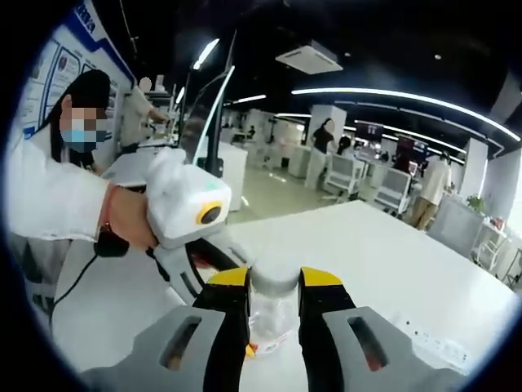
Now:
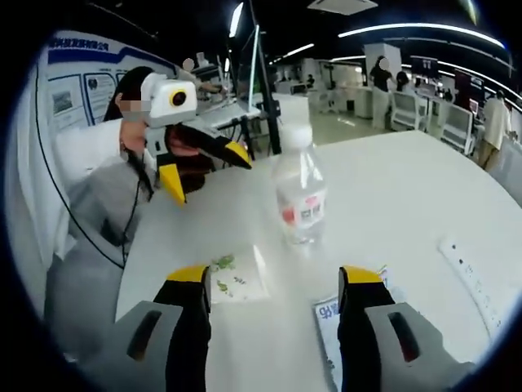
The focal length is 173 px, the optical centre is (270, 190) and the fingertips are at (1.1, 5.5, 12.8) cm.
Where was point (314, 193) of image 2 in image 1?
[284, 333]
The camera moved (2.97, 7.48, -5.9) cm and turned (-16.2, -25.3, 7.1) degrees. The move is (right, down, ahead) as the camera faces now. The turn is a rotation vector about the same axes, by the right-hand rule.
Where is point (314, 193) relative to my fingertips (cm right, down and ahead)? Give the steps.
Same point in image 1: (284, 333)
Lens distortion: too large to triangulate
Depth by eye ~ 17.1 cm
Right of the camera = (x - centre x) * depth / focal length = (314 - 270) * 17.1 / 173 = 4.3 cm
Down from the camera = (y - centre y) * depth / focal length = (193 - 190) * 17.1 / 173 = 0.3 cm
Offset = (right, down, depth) - fingertips = (4.3, 0.3, 17.1) - (1.1, 5.5, 12.8) = (3.2, -5.2, 4.3) cm
Between the fingers? no
